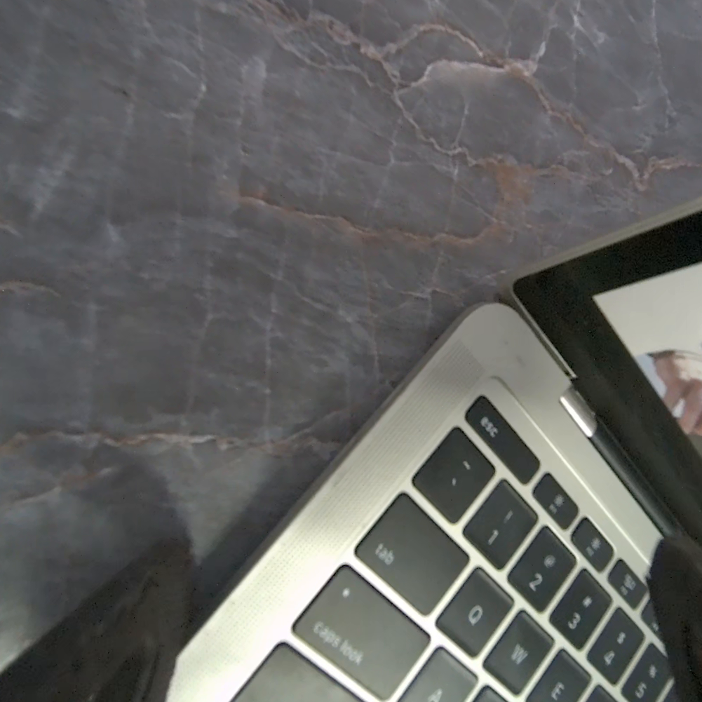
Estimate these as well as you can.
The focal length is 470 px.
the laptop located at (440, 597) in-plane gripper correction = right 0.7cm / down 2.0cm
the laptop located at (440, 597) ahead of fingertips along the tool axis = 0.7cm
